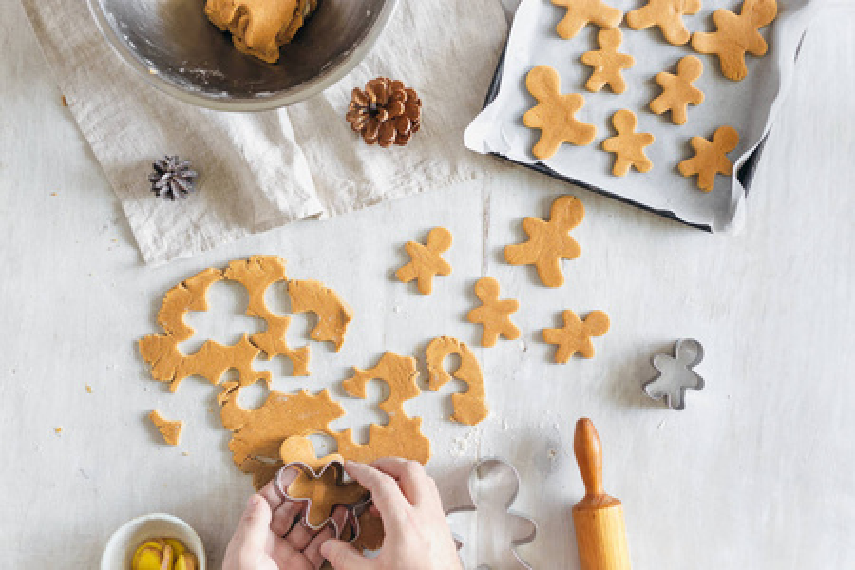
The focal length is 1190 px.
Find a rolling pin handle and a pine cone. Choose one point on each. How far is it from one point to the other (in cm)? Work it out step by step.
Rolling pin handle: at (589, 456), depth ≈ 100.7 cm
Pine cone: at (386, 113), depth ≈ 101.5 cm
Gap in the image plane ≈ 34.0 cm
Depth gap = 101.5 - 100.7 = 0.8 cm
Distance = sqrt(gap in the image plane^2 + depth gap^2) = sqrt(34.0^2 + 0.8^2) = 34.0 cm
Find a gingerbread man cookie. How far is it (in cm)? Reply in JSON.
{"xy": [553, 114], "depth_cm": 102.3}
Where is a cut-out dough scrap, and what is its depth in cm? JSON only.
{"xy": [247, 344], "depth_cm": 104.7}
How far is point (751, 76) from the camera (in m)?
1.02
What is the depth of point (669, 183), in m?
1.03
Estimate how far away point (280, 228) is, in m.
1.05
